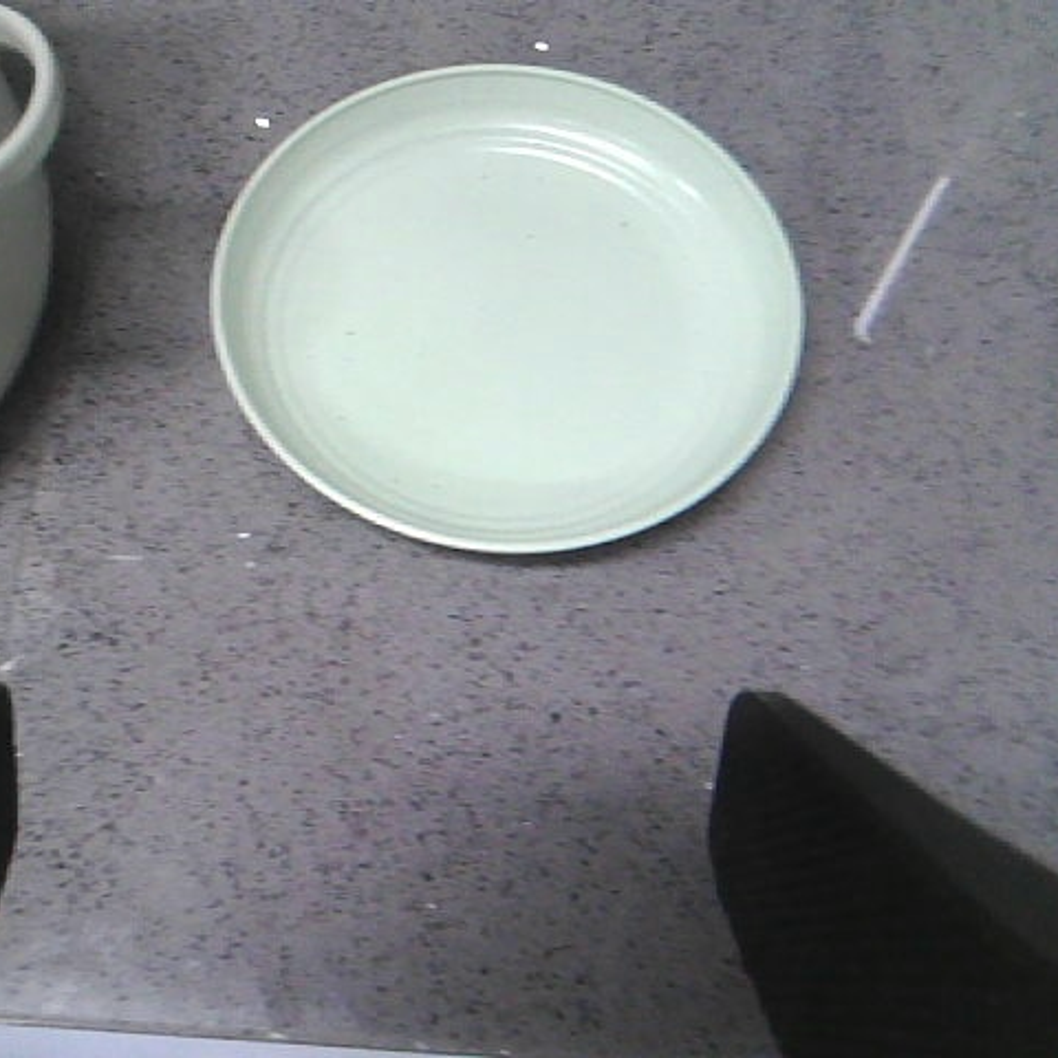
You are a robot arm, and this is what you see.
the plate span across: 19.4 centimeters
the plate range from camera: 39.1 centimeters
